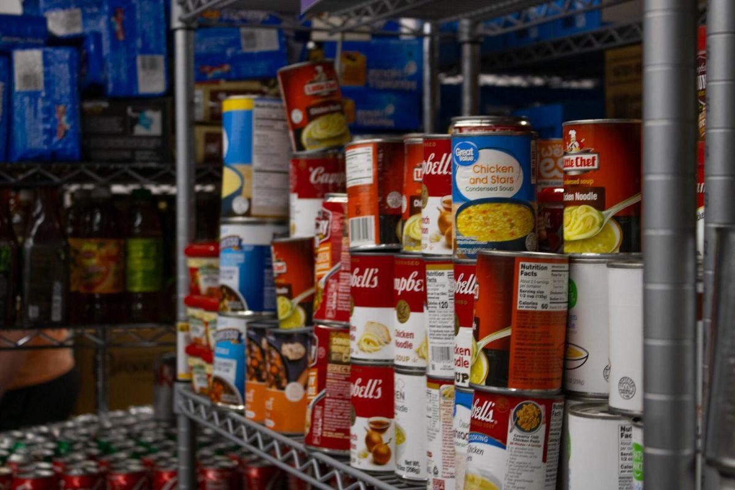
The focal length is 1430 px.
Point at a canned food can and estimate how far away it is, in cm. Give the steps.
Position in the image: (626, 335)
Endpoints: (625, 262), (629, 415)
Size in the image = sqrt((629 - 625)^2 + (415 - 262)^2) = 153 px
Real size ≈ 10.7 cm
Distance = focal length * real size / size in the image = 1430 * 10.7 / 153 = 100.0 cm
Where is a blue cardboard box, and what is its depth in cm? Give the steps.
Position in the image: (45, 104)
Endpoints: (43, 158), (46, 48)
Size in the image = sqrt((46 - 43)^2 + (158 - 48)^2) = 110 px
Real size ≈ 16.3 cm
Distance = focal length * real size / size in the image = 1430 * 16.3 / 110 = 211.9 cm
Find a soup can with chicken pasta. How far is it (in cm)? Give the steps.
Position in the image: (519, 320)
Endpoints: (515, 389), (524, 252)
Size in the image = sqrt((524 - 515)^2 + (389 - 252)^2) = 137 px
Real size ≈ 10.2 cm
Distance = focal length * real size / size in the image = 1430 * 10.2 / 137 = 106.5 cm
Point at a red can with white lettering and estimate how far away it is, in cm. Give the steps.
Position in the image: (436, 196)
Endpoints: (436, 253), (437, 135)
Size in the image = sqrt((437 - 436)^2 + (253 - 135)^2) = 118 px
Real size ≈ 9.7 cm
Distance = focal length * real size / size in the image = 1430 * 9.7 / 118 = 117.6 cm
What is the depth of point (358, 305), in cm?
125.1
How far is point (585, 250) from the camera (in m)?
1.077
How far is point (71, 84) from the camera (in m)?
2.140
